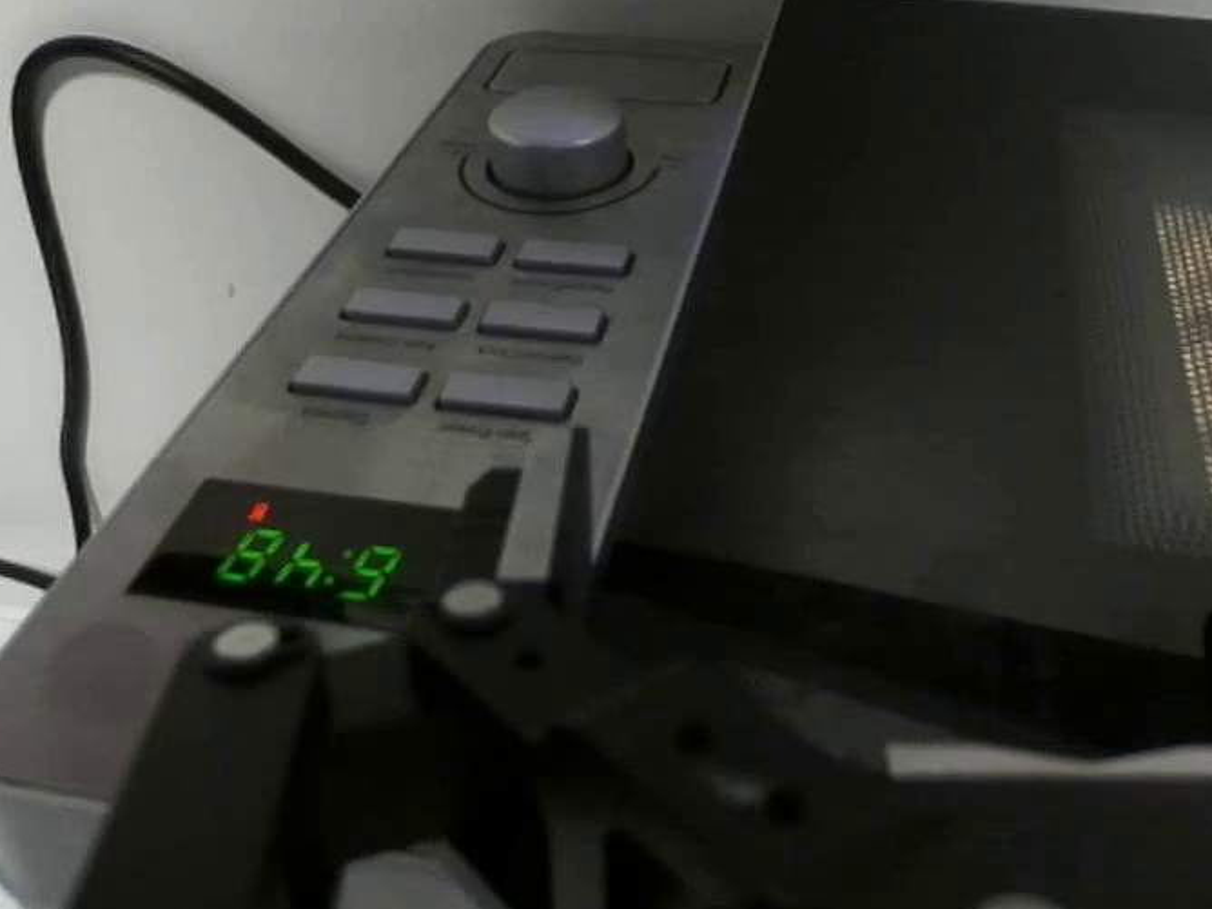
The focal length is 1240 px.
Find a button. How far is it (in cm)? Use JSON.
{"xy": [508, 396], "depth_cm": 21.1}
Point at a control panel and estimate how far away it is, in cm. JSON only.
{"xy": [407, 434], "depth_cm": 20.5}
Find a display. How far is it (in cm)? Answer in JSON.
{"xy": [307, 563], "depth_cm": 18.3}
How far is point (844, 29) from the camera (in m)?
0.313
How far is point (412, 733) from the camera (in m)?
0.110
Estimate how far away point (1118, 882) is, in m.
0.077
